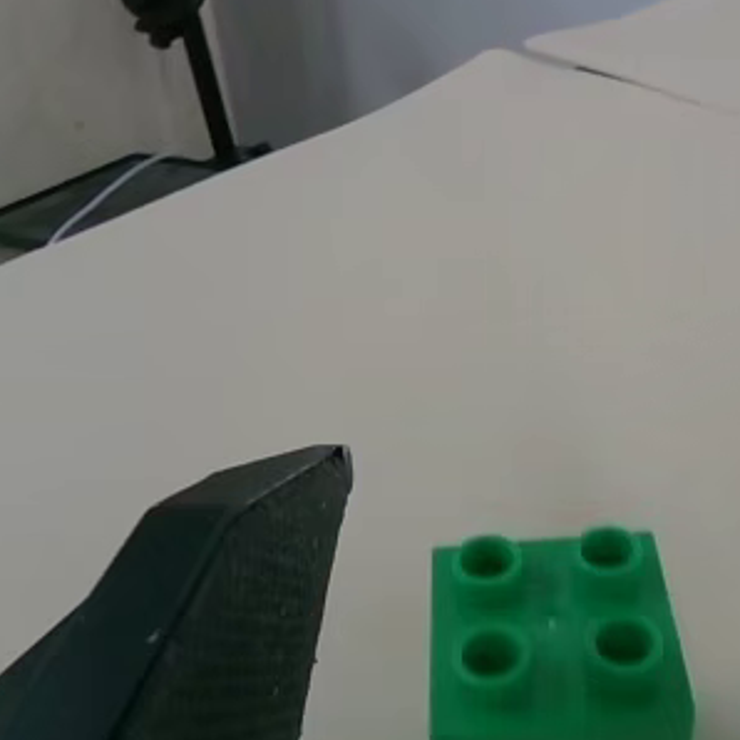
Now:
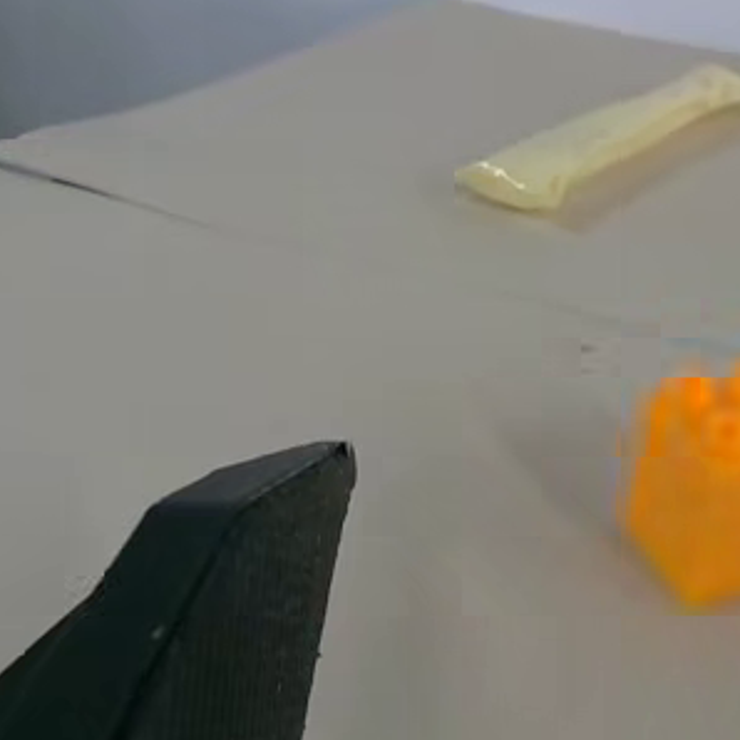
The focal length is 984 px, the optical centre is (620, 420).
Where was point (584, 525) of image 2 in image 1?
out of view
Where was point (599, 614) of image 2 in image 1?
out of view
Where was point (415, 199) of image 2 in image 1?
out of view
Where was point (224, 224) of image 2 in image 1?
[720, 103]
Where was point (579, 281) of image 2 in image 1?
out of view
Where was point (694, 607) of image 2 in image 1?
out of view
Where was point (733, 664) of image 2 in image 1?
out of view
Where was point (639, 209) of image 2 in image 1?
out of view
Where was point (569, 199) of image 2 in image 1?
out of view
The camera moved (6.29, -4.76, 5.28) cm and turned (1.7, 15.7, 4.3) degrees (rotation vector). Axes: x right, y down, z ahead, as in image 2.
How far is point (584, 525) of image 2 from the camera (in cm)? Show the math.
In image 1: out of view, so can't triangulate
Depth: about 23.1 cm
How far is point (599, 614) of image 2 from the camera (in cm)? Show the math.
In image 1: out of view, so can't triangulate
Depth: about 20.8 cm
